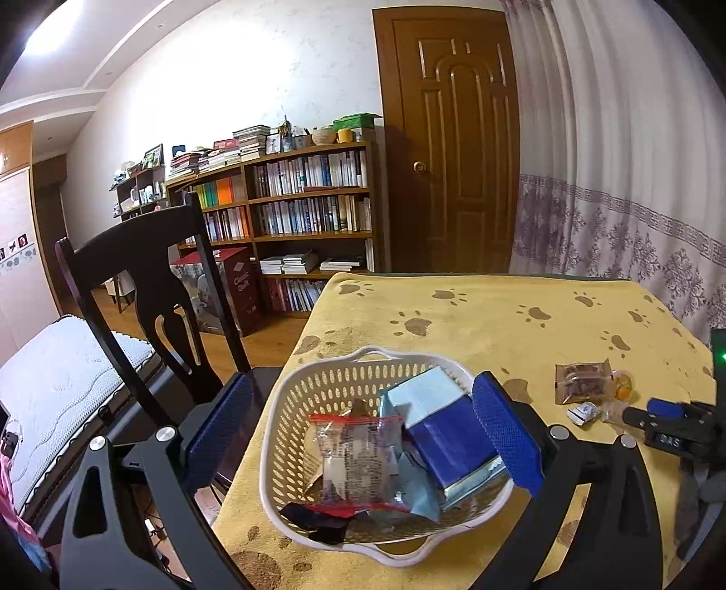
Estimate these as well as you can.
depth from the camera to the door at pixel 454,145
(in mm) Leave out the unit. 1422
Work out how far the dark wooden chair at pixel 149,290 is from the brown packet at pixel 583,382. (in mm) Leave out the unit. 778
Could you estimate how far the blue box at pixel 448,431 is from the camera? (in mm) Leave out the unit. 164
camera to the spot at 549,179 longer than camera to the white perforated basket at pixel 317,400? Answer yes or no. Yes.
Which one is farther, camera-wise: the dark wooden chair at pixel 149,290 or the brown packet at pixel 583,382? dark wooden chair
